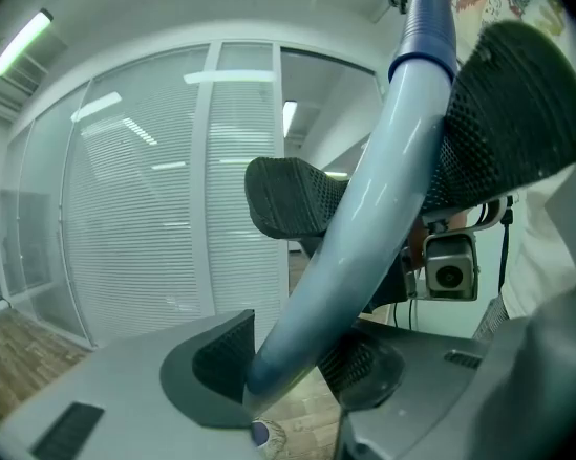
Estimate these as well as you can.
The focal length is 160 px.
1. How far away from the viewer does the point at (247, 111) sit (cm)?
82.2 cm
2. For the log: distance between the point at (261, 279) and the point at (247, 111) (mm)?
1027 mm
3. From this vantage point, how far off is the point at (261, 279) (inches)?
35.3 in
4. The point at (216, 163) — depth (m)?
0.805 m
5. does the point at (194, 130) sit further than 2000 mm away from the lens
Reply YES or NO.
NO
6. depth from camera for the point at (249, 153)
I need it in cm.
84.3 cm
